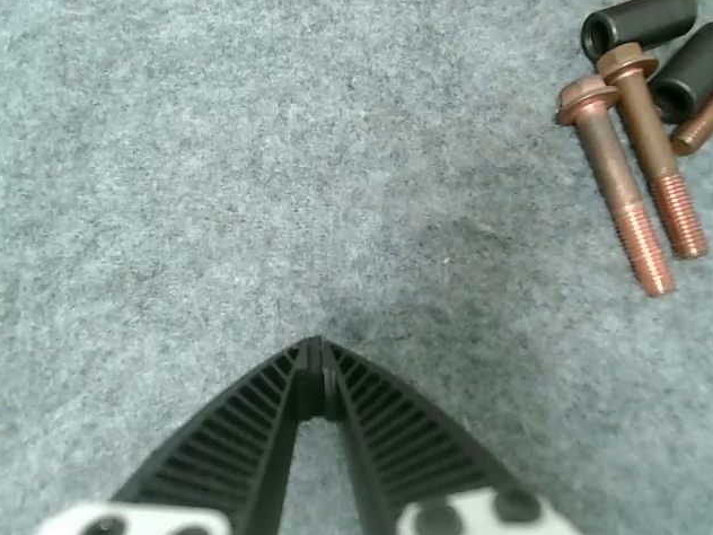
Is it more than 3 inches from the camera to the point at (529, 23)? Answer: yes
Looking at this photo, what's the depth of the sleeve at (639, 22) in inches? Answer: approximately 7.0 inches
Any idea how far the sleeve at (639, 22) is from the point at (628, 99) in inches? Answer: approximately 1.1 inches
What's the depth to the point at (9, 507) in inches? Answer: approximately 5.8 inches
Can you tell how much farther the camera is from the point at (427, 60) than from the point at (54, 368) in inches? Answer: approximately 1.3 inches
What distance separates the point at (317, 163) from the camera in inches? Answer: approximately 7.0 inches
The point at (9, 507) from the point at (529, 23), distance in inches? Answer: approximately 9.4 inches
